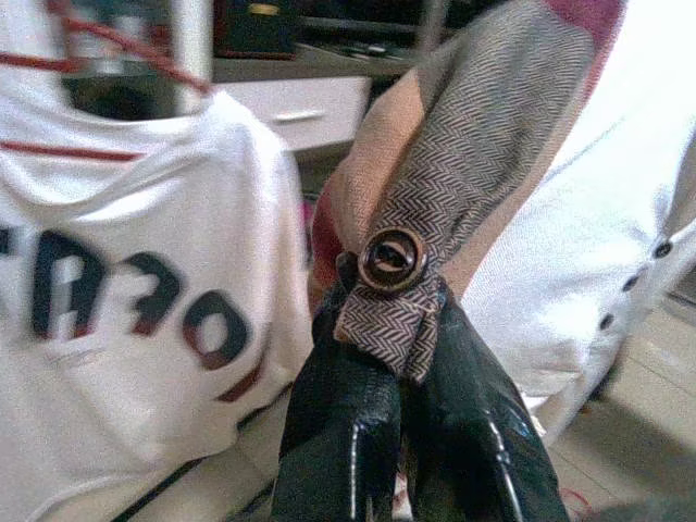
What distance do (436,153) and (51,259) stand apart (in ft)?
1.34

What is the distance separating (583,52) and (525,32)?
0.054 feet

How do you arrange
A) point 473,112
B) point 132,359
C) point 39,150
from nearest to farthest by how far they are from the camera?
point 473,112 < point 39,150 < point 132,359

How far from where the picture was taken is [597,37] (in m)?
0.11

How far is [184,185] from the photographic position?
15.12 inches

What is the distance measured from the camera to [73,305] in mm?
411

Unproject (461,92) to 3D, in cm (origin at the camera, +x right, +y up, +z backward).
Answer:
(2.3, 3.6, -9.2)

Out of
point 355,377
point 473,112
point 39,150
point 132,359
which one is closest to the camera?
point 355,377

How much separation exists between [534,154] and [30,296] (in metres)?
0.45

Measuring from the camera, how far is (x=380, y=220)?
7.6 centimetres

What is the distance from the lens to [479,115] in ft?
0.30

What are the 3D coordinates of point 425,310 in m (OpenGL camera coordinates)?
(0.011, -0.007, -0.068)

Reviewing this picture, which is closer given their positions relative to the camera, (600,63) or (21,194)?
(600,63)

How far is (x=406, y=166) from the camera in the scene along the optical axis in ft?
0.27

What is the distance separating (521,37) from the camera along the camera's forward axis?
0.10m

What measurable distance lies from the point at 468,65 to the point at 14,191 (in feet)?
1.22

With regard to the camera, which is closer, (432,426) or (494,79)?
(432,426)

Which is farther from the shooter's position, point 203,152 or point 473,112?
point 203,152

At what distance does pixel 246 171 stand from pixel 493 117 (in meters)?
0.33

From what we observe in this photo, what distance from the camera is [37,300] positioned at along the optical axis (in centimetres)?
39.7

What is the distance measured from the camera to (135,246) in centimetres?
39.6

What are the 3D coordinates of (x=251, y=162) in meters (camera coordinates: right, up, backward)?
(-0.087, 0.088, -0.387)
